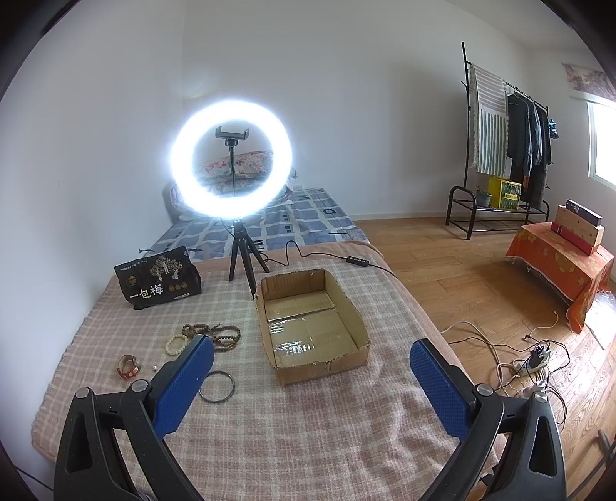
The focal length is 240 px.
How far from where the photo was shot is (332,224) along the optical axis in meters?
1.073

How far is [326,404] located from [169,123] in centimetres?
169.0

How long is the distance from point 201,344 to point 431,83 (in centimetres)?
235.9

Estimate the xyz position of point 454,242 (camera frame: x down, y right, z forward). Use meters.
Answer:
(-0.188, 1.103, 1.556)

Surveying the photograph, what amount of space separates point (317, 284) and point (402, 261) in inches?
38.04

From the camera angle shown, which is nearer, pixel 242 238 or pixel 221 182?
pixel 242 238

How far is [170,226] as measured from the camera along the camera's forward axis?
1.264 meters

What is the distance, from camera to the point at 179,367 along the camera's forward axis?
0.249ft

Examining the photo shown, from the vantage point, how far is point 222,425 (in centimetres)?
30.3

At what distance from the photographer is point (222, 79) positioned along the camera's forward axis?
1250 millimetres

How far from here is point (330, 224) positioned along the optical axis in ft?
3.490

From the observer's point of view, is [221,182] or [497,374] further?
[221,182]

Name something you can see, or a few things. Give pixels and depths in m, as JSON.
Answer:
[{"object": "cardboard box", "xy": [356, 316], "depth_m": 0.438}]

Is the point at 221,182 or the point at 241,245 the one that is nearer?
the point at 241,245

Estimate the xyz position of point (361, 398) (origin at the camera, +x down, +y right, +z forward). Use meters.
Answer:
(0.212, 0.085, 0.338)

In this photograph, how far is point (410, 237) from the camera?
1.659 meters

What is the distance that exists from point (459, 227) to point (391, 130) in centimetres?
102.9

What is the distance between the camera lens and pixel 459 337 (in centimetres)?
81.5
